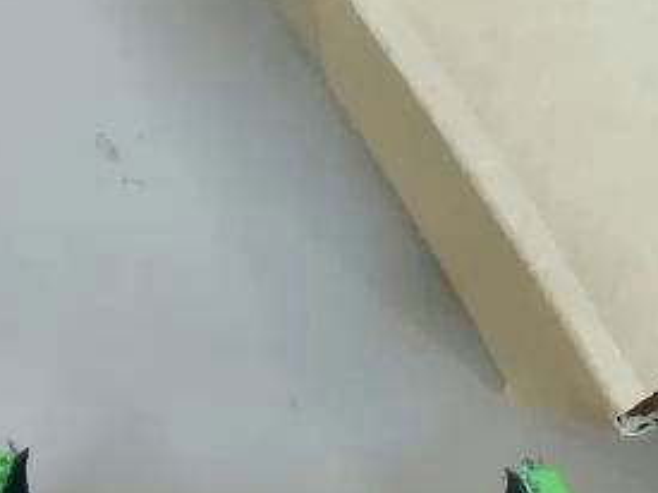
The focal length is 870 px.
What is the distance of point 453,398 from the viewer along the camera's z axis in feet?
0.78

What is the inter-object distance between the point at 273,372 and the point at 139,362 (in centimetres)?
3.8

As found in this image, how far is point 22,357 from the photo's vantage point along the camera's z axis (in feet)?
0.79

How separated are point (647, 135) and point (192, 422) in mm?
152

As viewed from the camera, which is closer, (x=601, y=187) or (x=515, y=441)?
(x=601, y=187)

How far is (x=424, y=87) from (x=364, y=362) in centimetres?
11.6

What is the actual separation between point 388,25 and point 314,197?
4.27 inches

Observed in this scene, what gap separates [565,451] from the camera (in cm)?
23.5

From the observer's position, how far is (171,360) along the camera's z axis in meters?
0.24

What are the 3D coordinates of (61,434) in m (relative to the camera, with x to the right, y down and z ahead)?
(-0.077, 0.054, 0.238)

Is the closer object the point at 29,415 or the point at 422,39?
the point at 422,39

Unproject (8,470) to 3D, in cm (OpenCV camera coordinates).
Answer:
(-4.9, 3.5, 12.4)

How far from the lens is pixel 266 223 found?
244 mm

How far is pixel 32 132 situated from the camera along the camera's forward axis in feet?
0.82

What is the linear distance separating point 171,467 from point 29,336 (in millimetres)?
57

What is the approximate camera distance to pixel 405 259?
0.24 m

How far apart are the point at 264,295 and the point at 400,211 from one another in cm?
4.5

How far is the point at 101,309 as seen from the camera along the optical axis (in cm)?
24.2

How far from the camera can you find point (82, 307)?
242mm

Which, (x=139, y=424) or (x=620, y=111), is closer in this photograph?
(x=620, y=111)

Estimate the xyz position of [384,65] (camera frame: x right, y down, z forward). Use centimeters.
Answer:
(1.0, -3.1, 14.8)
